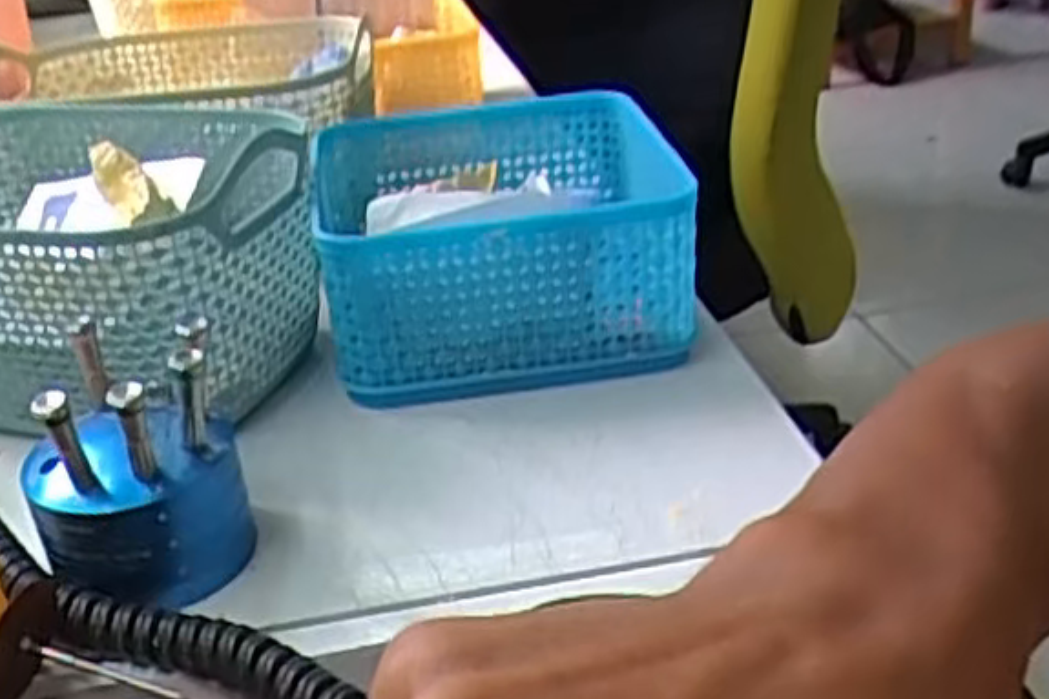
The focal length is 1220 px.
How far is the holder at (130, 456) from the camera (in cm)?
34.4
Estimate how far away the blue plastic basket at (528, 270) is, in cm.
47.1
